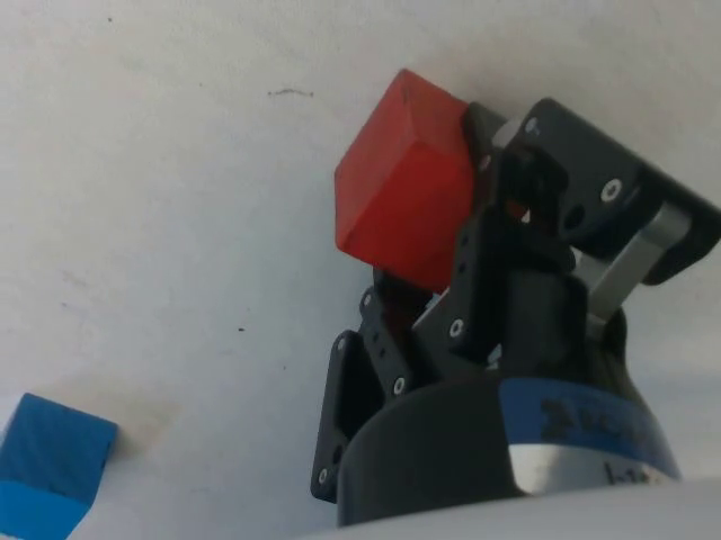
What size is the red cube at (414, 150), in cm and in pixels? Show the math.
Actual size ≈ 6.7 cm
Opposite edges: (379, 267), (435, 86)
Size in the image = √((435 - 379)² + (267 - 86)²) = 189 px
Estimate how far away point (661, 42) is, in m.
0.240
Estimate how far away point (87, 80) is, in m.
0.241
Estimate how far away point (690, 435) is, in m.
0.391
